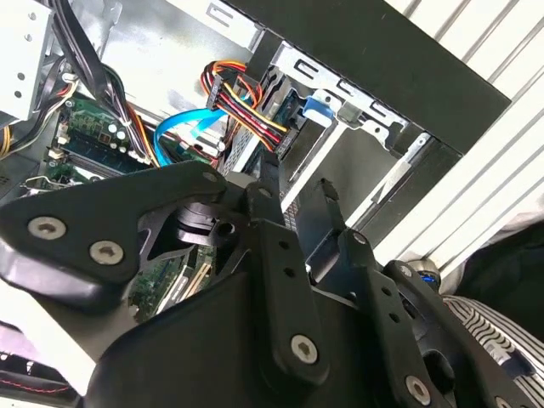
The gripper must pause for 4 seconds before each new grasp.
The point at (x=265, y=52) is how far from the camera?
160 millimeters

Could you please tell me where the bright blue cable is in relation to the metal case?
The bright blue cable is inside the open metal case.

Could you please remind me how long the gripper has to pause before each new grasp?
4 seconds

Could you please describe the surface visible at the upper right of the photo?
It is a white surface with dark parallel lines running across it.

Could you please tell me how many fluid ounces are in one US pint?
There are 16 US fluid ounces in one US pint.

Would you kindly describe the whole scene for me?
A black mechanical gripper reaches over an open computer case. Inside the case are green circuit boards, bundles of colourful wires and bare metal brackets. A white surface with dark parallel lines can be seen to the right.

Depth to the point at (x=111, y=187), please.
84 millimeters

